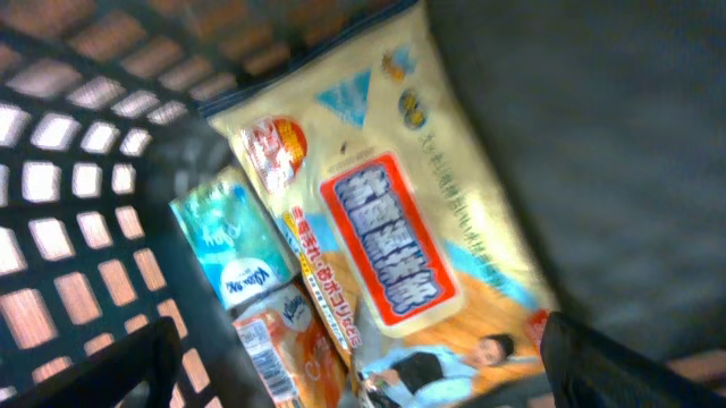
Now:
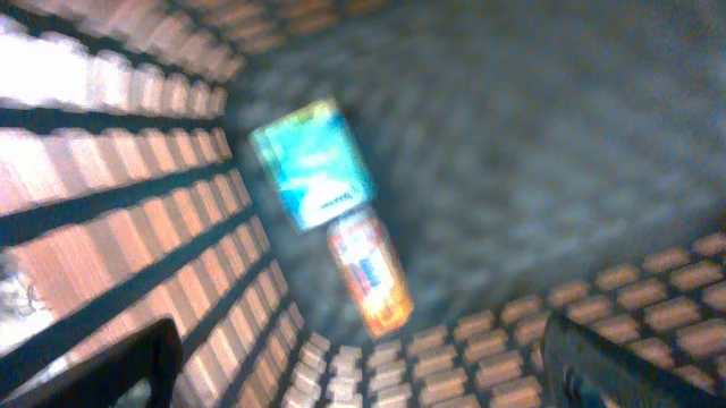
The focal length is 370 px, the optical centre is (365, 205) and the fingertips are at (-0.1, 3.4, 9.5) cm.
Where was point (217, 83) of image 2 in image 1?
[116, 159]
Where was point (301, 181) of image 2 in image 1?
[214, 257]
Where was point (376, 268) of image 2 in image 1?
[283, 362]
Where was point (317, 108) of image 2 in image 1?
[218, 181]
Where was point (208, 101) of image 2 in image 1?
[105, 180]
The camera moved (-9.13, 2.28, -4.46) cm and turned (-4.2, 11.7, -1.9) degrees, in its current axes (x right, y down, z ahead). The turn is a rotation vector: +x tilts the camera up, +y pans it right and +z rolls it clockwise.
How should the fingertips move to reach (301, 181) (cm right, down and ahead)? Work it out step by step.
In image 1: (214, 257)
Lens distortion: small
Corrected for the turn = (214, 257) rotated by (4.2, -11.7, 1.9) degrees = (117, 227)
Parallax in x = 117 - 301 = -184 px
Pixels from centre = 117 - 365 = -248 px
Depth = (focal length × move right - pixels from centre × move ahead) / parallax = (370 × (-9.13) - (-248) × (-4.46)) / (-184) = (-3378.1 - 1106.08) / (-184) = -4484.18 / (-184) = 24.4 cm
Right of the camera = (x - centre x) × depth / focal length = (301 - 365) × 24.4 / 370 = -4.2 cm
Down from the camera = (y - centre y) × depth / focal length = (181 - 205) × 24.4 / 370 = -1.6 cm
From the fingertips = (right, down, depth) - fingertips = (-4.2, -1.6, 24.4) - (-0.1, 3.4, 9.5) = (-4.1, -5.0, 14.9) cm
Would the fingertips close on that exact spot? no
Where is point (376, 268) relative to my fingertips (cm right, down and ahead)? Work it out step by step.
In image 1: (283, 362)
Lens distortion: small
Corrected for the turn = (283, 362) rotated by (4.2, -11.7, 1.9) degrees = (197, 336)
Parallax in x = 197 - 376 = -179 px
Pixels from centre = 197 - 365 = -168 px
Depth = (focal length × move right - pixels from centre × move ahead) / parallax = (370 × (-9.13) - (-168) × (-4.46)) / (-179) = (-3378.1 - 749.28) / (-179) = -4127.38 / (-179) = 23.1 cm
Right of the camera = (x - centre x) × depth / focal length = (376 - 365) × 23.1 / 370 = 0.7 cm
Down from the camera = (y - centre y) × depth / focal length = (268 - 205) × 23.1 / 370 = 3.9 cm
From the fingertips = (right, down, depth) - fingertips = (0.7, 3.9, 23.1) - (-0.1, 3.4, 9.5) = (0.8, 0.5, 13.6) cm
Would the fingertips close on that exact spot? no
